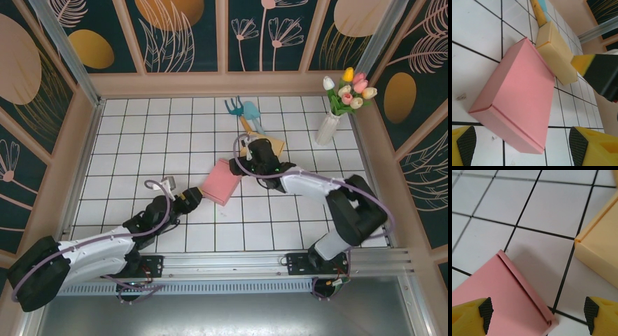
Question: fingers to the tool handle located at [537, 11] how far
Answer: About 0.390 metres

